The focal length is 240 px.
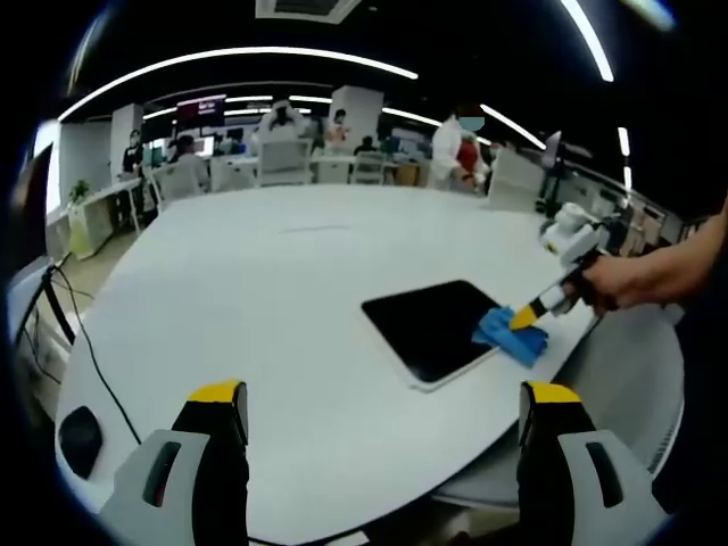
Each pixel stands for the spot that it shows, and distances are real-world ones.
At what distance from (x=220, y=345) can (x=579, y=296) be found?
0.470 meters

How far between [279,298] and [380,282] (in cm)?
17.3

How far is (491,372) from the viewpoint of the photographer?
0.268 meters

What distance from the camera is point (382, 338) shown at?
30.0 cm

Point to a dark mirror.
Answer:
(438,329)

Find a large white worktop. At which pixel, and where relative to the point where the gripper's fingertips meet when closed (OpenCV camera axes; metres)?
[262,297], offset (-0.172, -0.020, 0.216)

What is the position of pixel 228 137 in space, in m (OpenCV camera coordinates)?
(-3.381, -3.199, 4.055)

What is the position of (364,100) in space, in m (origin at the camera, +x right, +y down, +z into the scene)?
(-0.284, -4.266, 4.705)

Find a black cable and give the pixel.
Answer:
(91, 350)

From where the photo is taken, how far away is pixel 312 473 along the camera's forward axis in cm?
14.8

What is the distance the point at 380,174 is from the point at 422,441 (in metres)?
3.549

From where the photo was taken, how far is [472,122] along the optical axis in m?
1.466

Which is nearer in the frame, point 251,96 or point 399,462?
point 399,462

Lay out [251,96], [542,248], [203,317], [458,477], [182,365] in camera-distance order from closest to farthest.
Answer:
[458,477] → [182,365] → [203,317] → [542,248] → [251,96]

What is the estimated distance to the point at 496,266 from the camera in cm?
55.3

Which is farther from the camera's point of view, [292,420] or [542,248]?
[542,248]

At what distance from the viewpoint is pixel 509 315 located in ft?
1.084

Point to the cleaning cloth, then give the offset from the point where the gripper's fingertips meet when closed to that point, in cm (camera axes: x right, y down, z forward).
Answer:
[510,333], offset (19.2, 3.0, 17.5)

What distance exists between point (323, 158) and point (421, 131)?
12.357 feet

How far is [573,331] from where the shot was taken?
352mm

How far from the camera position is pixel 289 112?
1875 millimetres
